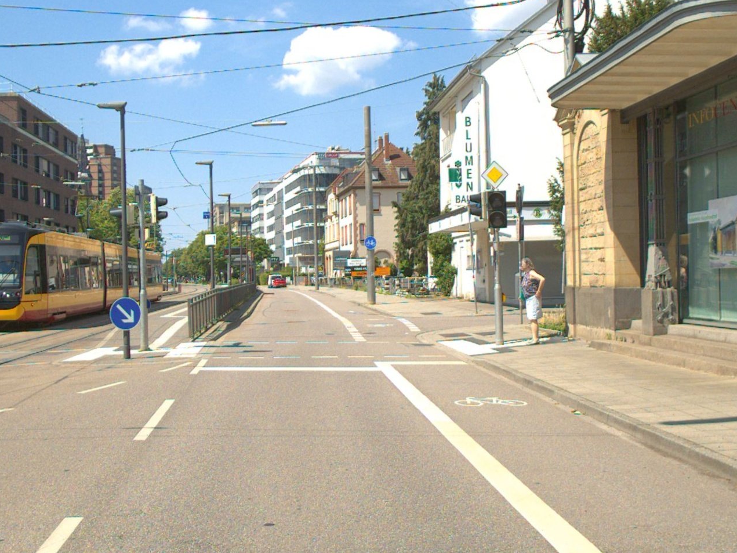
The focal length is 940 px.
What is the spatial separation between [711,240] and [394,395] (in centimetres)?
583

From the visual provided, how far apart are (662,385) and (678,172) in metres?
4.90

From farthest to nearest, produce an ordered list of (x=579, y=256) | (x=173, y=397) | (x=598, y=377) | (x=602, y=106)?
(x=579, y=256)
(x=602, y=106)
(x=598, y=377)
(x=173, y=397)

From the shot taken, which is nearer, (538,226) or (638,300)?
(638,300)

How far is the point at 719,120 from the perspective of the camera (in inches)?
578

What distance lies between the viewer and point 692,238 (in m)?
16.0

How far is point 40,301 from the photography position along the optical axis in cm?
3093

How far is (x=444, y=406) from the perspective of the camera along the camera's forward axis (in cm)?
1158

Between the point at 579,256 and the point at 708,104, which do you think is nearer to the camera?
the point at 708,104

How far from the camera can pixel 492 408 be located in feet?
37.7

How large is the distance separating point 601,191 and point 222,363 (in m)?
7.82

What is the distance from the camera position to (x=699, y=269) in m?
15.9

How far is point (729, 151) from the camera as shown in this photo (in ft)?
46.9

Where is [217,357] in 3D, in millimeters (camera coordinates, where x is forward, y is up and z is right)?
(18054, -1491, -2941)

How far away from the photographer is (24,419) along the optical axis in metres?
10.5

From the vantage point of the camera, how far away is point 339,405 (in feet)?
38.0

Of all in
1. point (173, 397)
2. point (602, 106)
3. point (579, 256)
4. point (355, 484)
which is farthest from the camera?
point (579, 256)

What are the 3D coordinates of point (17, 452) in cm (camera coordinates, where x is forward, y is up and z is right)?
(840, -154, -322)

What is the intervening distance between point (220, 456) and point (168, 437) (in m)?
1.08

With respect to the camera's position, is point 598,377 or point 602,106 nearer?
point 598,377

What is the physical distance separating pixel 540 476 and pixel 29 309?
25.7 metres

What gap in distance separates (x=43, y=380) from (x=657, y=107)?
1090cm

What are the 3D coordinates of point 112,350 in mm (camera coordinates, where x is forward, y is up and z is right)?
(20480, -1576, -5683)
